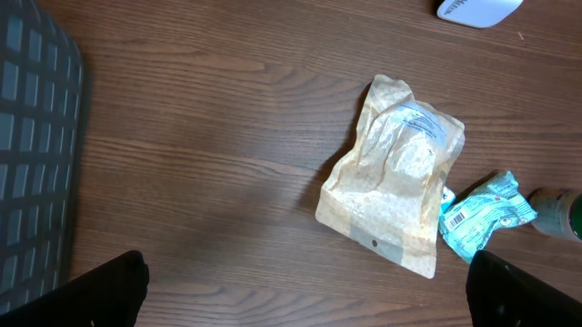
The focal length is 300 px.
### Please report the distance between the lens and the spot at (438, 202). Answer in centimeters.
35.0 cm

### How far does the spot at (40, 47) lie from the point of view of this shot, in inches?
9.5 in

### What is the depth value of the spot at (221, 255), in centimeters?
36.6 cm

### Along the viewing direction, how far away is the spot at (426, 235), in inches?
13.6 in

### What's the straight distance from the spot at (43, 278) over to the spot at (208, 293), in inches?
6.6 in

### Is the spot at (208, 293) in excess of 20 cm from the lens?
Yes

